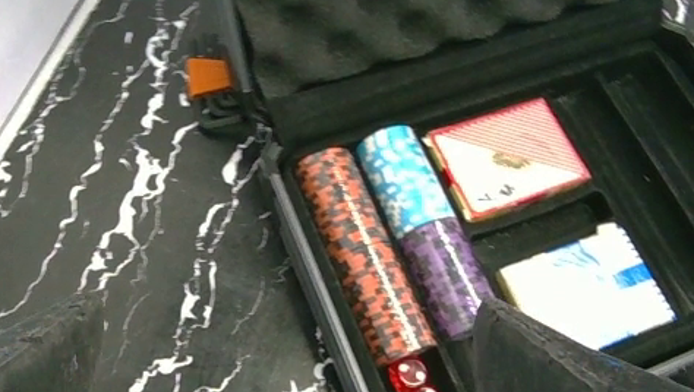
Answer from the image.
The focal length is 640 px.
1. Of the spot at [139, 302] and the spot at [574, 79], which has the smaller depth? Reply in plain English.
The spot at [139, 302] sits closer.
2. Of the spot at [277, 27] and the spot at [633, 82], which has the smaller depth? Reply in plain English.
The spot at [277, 27] sits closer.
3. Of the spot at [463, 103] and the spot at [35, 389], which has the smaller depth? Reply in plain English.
The spot at [35, 389] sits closer.
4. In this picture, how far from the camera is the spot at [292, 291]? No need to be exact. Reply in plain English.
The spot at [292, 291] sits about 0.40 m away.
